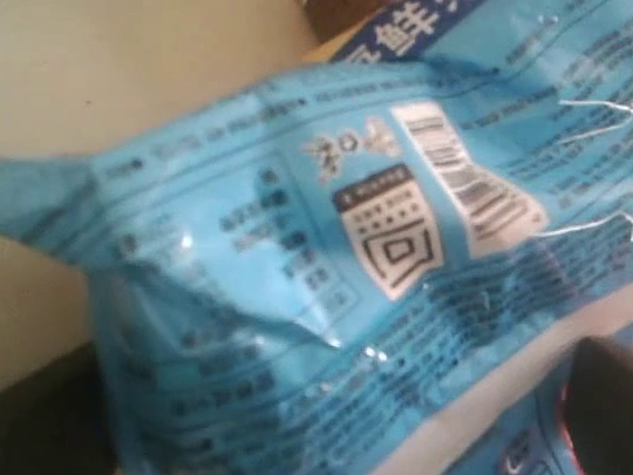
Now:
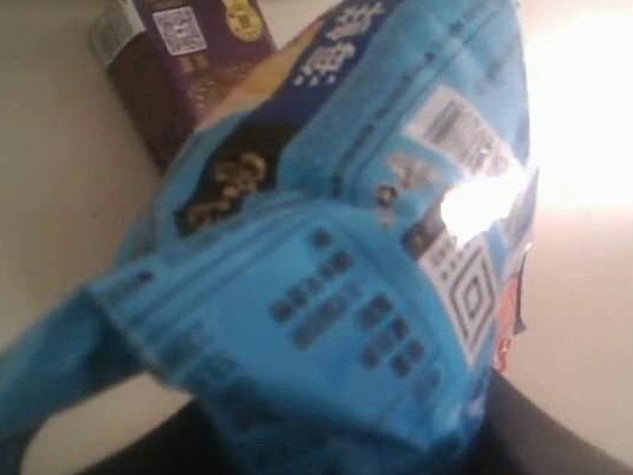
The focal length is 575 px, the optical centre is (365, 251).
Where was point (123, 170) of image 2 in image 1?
hidden
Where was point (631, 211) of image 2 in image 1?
out of view
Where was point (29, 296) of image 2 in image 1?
hidden
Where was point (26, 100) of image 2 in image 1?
[236, 43]
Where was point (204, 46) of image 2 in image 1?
out of view
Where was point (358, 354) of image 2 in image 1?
moved
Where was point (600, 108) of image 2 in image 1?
out of view
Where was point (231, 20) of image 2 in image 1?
out of view
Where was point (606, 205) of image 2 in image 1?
out of view
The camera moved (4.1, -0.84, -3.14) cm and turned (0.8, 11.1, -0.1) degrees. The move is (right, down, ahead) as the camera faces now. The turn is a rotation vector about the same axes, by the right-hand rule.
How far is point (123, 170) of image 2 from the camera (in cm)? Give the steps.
Same point in image 1: hidden, so can't triangulate
Depth by eye ≈ 20.1 cm
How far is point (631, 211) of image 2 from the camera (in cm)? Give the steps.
Same point in image 1: out of view, so can't triangulate
Depth by eye ≈ 44.5 cm
